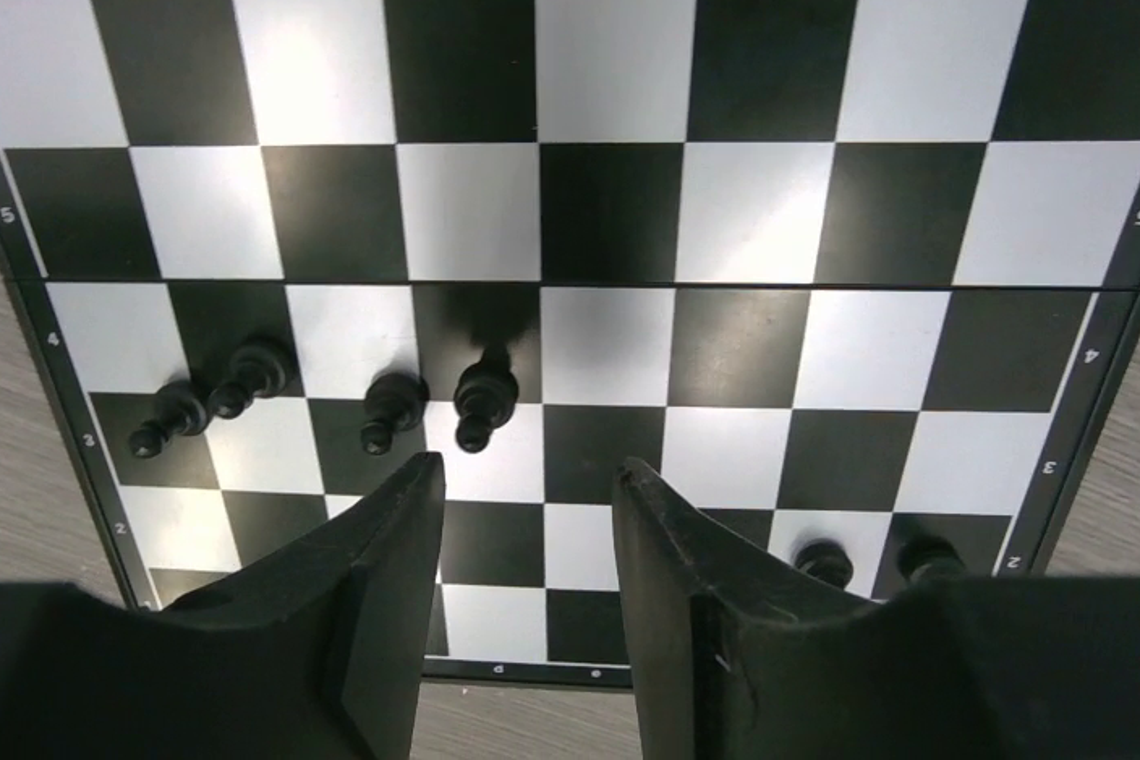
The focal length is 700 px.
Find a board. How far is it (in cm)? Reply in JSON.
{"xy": [612, 209], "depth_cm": 15.7}
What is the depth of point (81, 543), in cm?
24.0
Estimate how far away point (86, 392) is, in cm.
19.2
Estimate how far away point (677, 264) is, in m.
0.162
